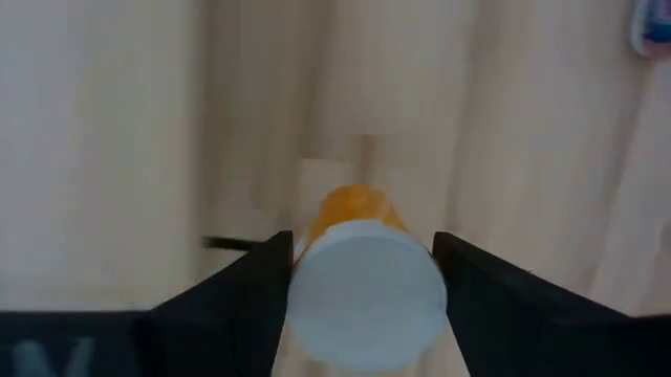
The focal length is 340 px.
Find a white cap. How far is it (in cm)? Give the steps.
Position in the image: (367, 317)
Edge pixels: (288, 295), (446, 295)
Span in the image = 446 - 288 = 158 px
Real span ≈ 4.3 cm
Distance from the camera = focal length × real span / span in the image = 340 × 4.3 / 158 = 9.3 cm
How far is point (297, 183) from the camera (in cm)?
30.9
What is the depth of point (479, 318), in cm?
7.9
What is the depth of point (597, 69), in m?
0.27
